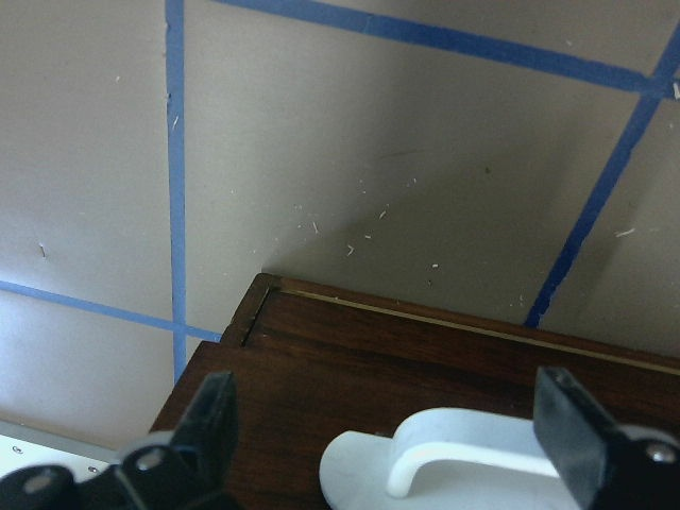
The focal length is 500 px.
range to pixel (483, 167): 269 millimetres
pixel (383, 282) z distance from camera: 321 millimetres
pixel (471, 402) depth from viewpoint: 261 millimetres
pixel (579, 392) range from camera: 124 millimetres
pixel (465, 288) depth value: 314 millimetres
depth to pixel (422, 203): 286 millimetres
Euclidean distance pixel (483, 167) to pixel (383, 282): 98 millimetres
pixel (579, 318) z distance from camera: 313 millimetres
